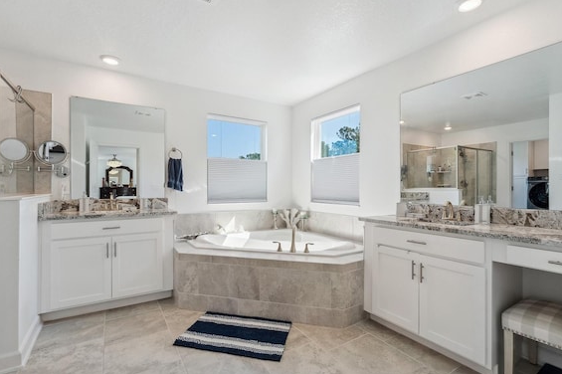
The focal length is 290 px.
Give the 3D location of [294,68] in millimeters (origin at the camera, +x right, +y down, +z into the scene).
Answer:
(144, -1250, 2958)

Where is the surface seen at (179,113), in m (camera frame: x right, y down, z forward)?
(-1.25, -0.90, 3.45)

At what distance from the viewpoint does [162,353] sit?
2.03 m

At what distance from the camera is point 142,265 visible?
280cm

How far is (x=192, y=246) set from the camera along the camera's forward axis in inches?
116

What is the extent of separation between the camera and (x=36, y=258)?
2.31m

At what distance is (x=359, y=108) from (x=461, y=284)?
207 centimetres

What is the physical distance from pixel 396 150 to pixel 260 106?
6.73 ft

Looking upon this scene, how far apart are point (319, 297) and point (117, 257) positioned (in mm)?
1896

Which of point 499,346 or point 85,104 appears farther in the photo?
point 85,104

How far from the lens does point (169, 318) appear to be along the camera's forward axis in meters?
2.56

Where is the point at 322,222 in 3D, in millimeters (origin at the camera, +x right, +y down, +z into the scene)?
(545, 458, 3771)

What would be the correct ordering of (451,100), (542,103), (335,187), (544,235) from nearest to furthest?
(544,235), (542,103), (451,100), (335,187)

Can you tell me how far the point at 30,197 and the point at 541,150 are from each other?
365 cm

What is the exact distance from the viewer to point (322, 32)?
225 centimetres

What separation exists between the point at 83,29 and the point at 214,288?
2447 millimetres

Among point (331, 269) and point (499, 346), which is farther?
point (331, 269)

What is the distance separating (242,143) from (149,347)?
265cm

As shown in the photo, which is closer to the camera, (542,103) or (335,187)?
(542,103)

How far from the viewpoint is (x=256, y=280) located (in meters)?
2.56

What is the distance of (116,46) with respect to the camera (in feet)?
8.16

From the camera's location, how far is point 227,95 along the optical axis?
3783 millimetres

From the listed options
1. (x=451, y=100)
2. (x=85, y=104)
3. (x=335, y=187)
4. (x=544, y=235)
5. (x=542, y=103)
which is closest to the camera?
(x=544, y=235)
